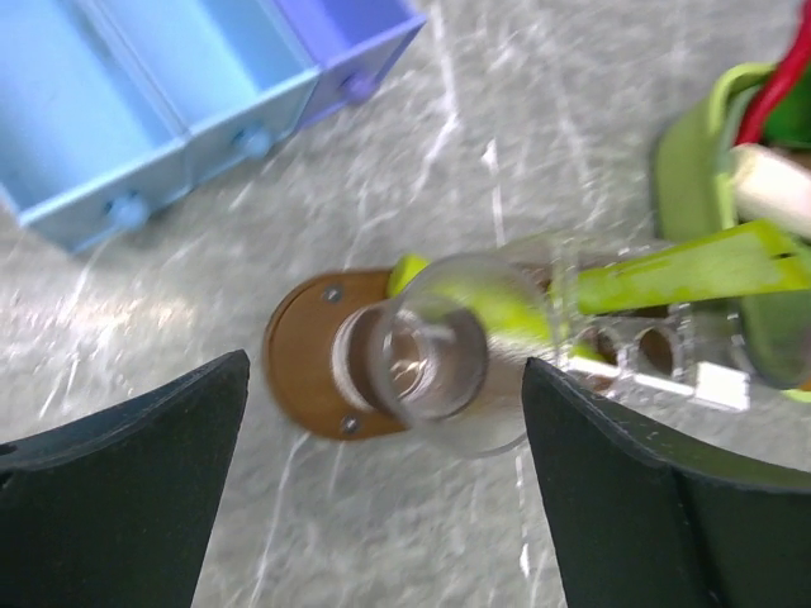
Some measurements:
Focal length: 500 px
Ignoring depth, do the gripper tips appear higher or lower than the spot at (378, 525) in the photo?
Higher.
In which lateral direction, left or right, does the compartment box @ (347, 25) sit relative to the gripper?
Left.
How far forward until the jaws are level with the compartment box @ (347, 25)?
~27.0 centimeters.
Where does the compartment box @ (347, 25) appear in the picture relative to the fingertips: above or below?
Above.
